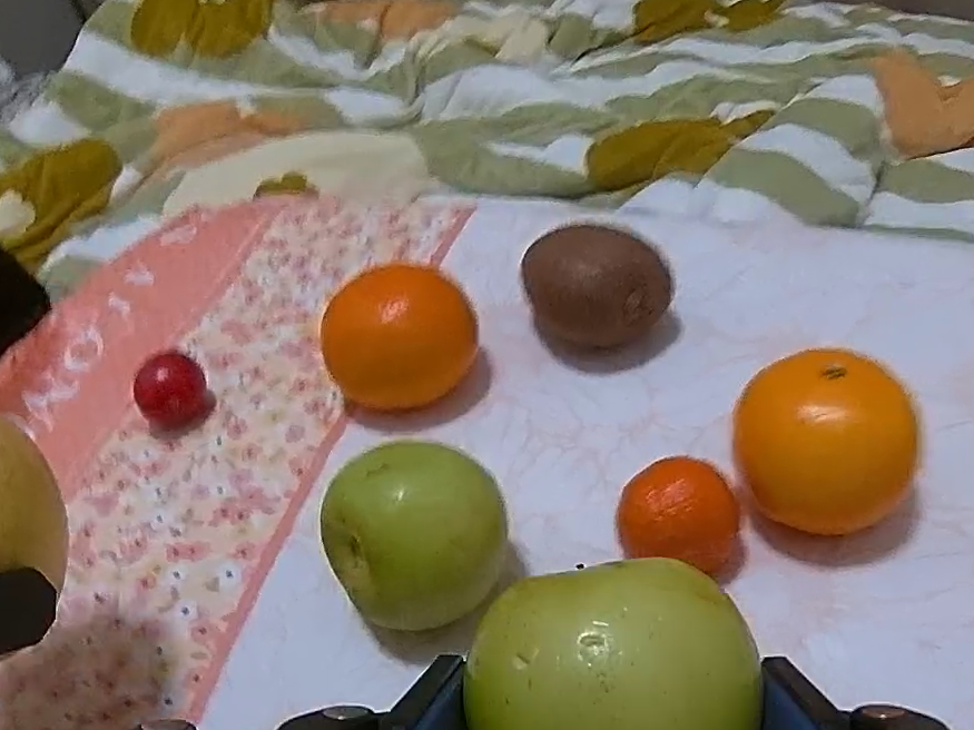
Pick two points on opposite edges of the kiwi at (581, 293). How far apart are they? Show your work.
True size ≈ 5.6 cm
Edges: (523, 293), (674, 293)
Size in the image = 674 - 523 = 151 px
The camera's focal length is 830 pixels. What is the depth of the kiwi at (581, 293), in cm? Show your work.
Distance = focal length × true size / size in the image = 830 × 5.6 / 151 = 30.8 cm
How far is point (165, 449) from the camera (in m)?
0.295
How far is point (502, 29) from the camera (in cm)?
101.1
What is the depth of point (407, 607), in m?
0.215
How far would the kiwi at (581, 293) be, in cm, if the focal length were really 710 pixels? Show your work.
Distance = focal length × true size / size in the image = 710 × 5.6 / 151 = 26.3 cm
